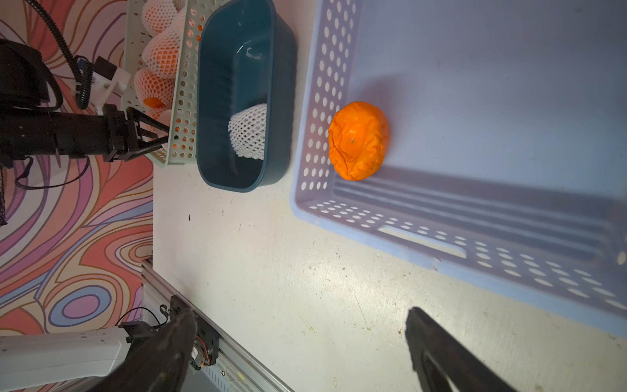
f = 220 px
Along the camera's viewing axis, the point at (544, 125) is 18.4 centimetres out.
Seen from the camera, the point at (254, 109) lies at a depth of 31.8 centimetres.
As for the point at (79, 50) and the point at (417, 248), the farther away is the point at (79, 50).
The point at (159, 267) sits 63.4 centimetres from the camera.
